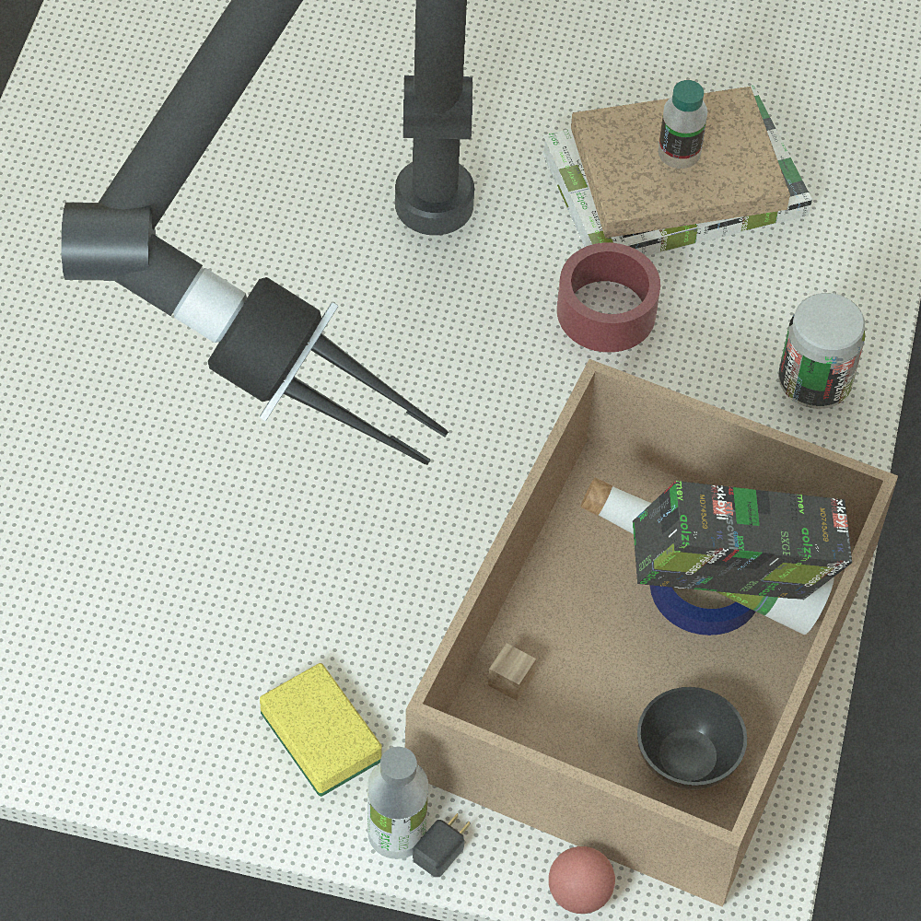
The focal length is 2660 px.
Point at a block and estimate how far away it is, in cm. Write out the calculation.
Position in the image: (511, 671)
Endpoints: (501, 692), (522, 652)
Apparent span = √((522 - 501)² + (692 - 652)²) = 45 px
True span ≈ 4.1 cm
Depth = focal length × true span / apparent span = 2660 × 4.1 / 45 = 242.4 cm
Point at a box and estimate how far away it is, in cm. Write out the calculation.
Position in the image: (740, 541)
Endpoints: (633, 530), (850, 551)
Apparent span = √((850 - 633)² + (551 - 530)²) = 218 px
True span ≈ 18.7 cm
Depth = focal length × true span / apparent span = 2660 × 18.7 / 218 = 228.2 cm
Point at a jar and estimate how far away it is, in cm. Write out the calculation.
Position in the image: (821, 351)
Endpoints: (808, 406), (836, 293)
Apparent span = √((836 - 808)² + (406 - 293)²) = 116 px
True span ≈ 11.4 cm
Depth = focal length × true span / apparent span = 2660 × 11.4 / 116 = 261.4 cm
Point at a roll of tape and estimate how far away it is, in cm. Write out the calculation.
Position in the image: (614, 270)
Endpoints: (600, 351), (615, 243)
Apparent span = √((615 - 600)² + (351 - 243)²) = 109 px
True span ≈ 10.9 cm
Depth = focal length × true span / apparent span = 2660 × 10.9 / 109 = 266.0 cm
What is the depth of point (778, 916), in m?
2.268
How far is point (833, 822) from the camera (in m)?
2.996
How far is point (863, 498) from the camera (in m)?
2.407
